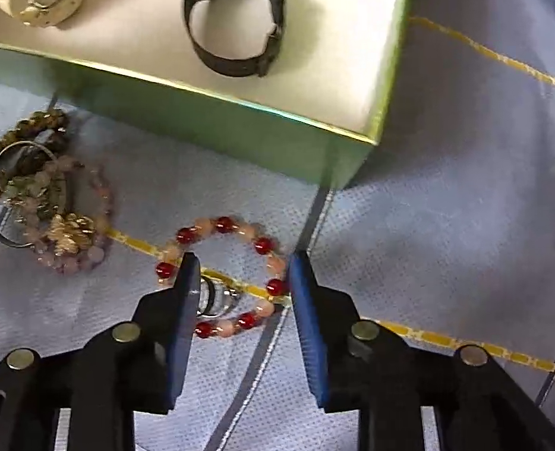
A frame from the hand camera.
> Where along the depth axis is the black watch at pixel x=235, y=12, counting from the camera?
I'd estimate 0.176 m.
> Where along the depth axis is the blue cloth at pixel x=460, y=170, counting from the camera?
I'd estimate 0.163 m.
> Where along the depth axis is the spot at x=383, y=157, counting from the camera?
I'd estimate 0.166 m.
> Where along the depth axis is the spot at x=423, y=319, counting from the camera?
I'd estimate 0.156 m.
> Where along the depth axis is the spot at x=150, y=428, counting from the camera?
I'd estimate 0.153 m.
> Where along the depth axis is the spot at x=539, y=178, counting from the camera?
I'd estimate 0.158 m.
